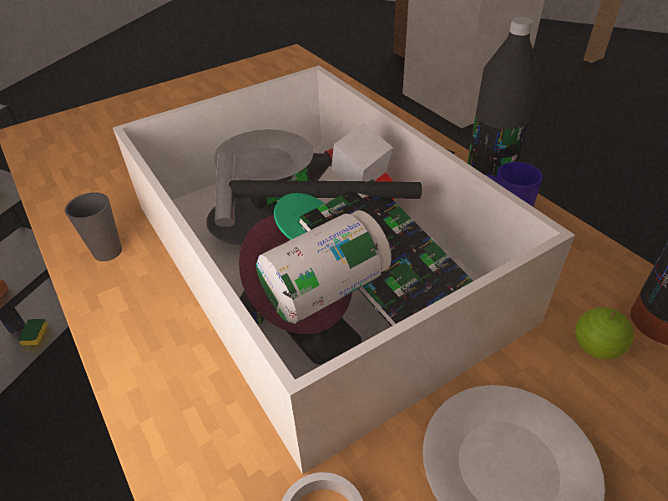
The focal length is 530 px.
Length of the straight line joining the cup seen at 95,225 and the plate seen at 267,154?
29.5 centimeters
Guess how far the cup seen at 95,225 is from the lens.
82.5 centimeters
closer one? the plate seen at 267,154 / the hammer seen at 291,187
the hammer
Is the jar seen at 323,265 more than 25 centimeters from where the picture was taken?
yes
